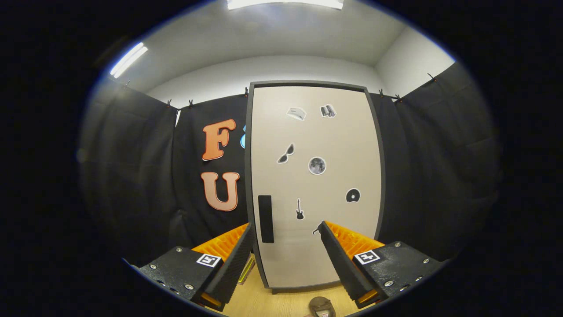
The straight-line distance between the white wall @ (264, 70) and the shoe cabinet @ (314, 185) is 1614 mm.
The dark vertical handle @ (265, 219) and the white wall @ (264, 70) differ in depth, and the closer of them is the dark vertical handle.
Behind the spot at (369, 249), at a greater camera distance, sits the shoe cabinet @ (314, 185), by 282 mm.
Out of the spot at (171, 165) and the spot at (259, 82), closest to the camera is the spot at (259, 82).
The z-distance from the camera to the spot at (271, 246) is 343 mm.
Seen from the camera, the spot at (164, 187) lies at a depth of 823 mm.
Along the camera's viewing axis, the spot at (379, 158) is 360 mm out.
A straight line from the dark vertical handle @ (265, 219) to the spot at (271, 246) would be 111 mm long.
